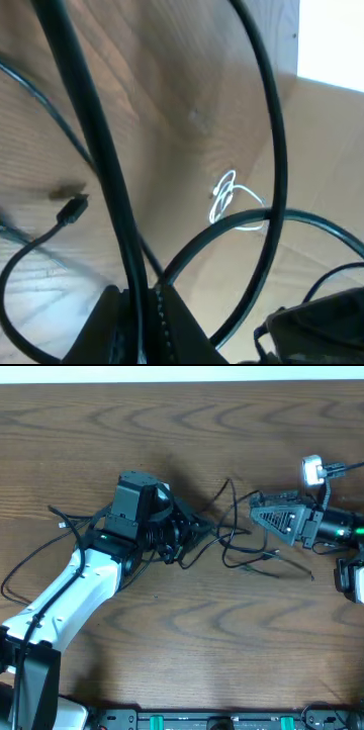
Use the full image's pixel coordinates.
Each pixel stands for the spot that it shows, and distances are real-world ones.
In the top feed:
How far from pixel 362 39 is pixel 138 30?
1.935 ft

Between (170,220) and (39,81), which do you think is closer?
(39,81)

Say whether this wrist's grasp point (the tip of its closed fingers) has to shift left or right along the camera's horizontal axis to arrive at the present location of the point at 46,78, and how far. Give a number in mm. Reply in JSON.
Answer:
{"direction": "left", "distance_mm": 66}

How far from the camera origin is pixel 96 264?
0.35 meters

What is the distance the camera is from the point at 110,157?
0.07 m

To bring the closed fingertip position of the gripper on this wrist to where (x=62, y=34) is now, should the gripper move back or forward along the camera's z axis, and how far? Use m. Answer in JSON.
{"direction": "back", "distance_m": 0.030}

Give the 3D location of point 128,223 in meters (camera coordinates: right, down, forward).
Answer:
(-0.013, 0.010, 0.079)

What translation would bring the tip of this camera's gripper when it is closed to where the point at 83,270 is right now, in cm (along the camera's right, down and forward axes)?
(-8.6, 5.7, 23.0)

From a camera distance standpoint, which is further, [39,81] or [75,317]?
[75,317]

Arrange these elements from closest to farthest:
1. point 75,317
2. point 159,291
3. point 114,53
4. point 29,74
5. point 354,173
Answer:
point 159,291 < point 29,74 < point 114,53 < point 75,317 < point 354,173

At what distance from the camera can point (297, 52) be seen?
780mm

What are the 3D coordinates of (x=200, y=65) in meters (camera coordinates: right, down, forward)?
(0.019, -0.129, 0.368)

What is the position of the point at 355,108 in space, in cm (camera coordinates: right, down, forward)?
(41.3, -17.7, 85.5)

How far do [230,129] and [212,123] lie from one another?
0.328ft

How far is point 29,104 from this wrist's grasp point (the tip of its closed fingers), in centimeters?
14.1

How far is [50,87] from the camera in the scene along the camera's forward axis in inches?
7.59

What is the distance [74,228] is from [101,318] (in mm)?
226

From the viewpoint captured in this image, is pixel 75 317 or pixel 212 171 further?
pixel 212 171

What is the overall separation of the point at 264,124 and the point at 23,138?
2.269 feet

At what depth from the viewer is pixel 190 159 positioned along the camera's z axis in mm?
467

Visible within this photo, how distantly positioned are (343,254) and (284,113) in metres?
0.37

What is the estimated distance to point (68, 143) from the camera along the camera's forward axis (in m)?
0.23

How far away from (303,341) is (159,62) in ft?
0.76

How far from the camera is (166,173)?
0.41 m

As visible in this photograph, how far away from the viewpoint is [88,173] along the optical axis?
0.27 m

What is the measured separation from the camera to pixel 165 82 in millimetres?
314

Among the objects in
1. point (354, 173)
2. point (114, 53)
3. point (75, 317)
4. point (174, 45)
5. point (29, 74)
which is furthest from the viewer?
point (354, 173)
